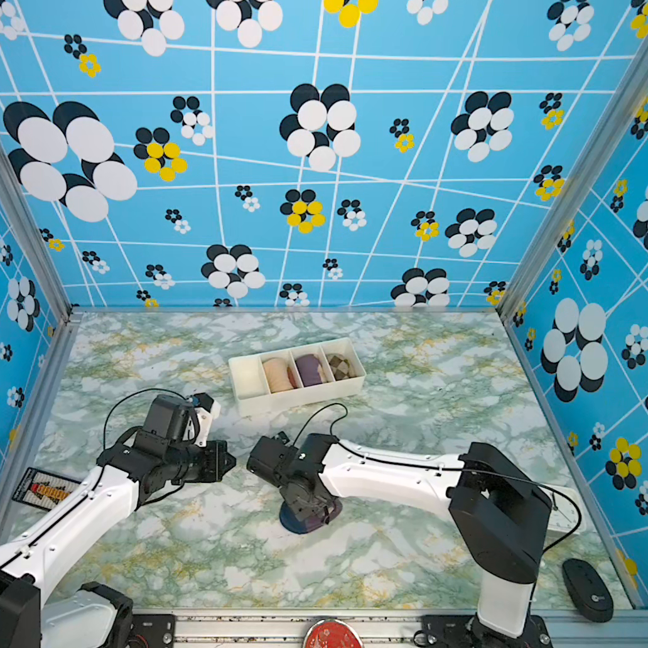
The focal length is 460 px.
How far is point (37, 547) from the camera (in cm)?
46.2
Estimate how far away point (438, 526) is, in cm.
87.4
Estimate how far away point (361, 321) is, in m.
1.20
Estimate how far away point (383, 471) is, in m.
0.55
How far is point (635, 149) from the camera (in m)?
0.84
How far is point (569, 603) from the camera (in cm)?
78.7
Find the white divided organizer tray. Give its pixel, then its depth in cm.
(274, 374), 102.2 cm
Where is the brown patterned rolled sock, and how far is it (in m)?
(339, 364), 1.048 m
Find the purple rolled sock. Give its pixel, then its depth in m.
(307, 365), 1.048 m
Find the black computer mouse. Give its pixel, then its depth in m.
(587, 591), 0.776 m
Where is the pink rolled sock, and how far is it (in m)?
(279, 378), 1.017 m
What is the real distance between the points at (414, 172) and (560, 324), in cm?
49.5
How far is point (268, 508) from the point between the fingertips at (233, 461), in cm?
13.4
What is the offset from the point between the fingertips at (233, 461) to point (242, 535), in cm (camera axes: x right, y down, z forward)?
1.5, 14.4, 2.3
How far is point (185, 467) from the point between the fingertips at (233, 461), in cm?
14.7
